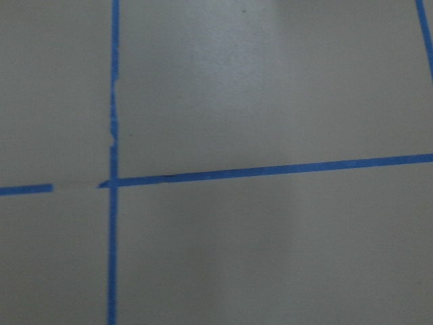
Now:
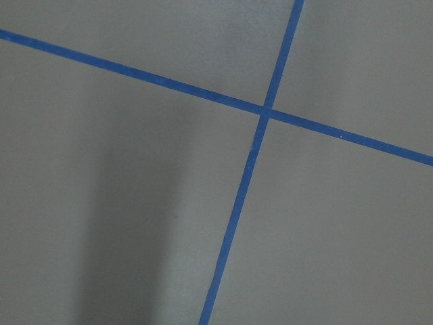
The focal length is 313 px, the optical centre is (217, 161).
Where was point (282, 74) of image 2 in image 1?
out of view
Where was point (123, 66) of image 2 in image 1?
[313, 164]
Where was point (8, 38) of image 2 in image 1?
[208, 178]
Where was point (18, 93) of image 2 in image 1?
[234, 221]
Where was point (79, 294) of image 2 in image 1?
out of view
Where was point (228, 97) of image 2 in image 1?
[411, 157]
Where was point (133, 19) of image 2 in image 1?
[304, 123]
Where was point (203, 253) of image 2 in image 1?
out of view
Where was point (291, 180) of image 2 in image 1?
out of view
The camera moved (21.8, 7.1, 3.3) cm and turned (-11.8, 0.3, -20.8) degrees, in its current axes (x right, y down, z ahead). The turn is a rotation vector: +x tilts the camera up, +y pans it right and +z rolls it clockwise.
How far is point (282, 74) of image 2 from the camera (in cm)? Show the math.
In image 1: out of view, so can't triangulate
Depth ≈ 34.1 cm
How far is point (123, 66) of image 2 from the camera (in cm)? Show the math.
In image 1: (313, 164)
Lens distortion: small
Corrected for the turn = (313, 164) rotated by (11.8, -0.3, 20.8) degrees = (316, 134)
Disparity in x = 316 - 123 = 193 px
Pixels from centre = 316 - 217 = 99 px
Depth = (focal length · move right - pixels from centre · move ahead) / disparity = (313 · 21.8 - 99 · 3.3) / 193 = (6823.4 - 326.7) / 193 = 6496.7 / 193 = 33.7 cm
